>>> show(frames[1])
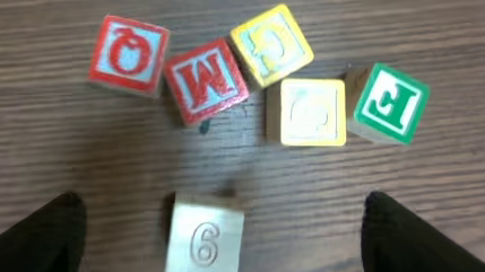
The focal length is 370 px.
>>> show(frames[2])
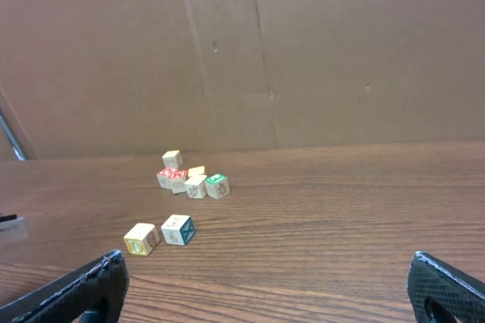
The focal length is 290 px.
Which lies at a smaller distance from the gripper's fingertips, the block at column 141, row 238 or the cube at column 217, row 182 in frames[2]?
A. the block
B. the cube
A
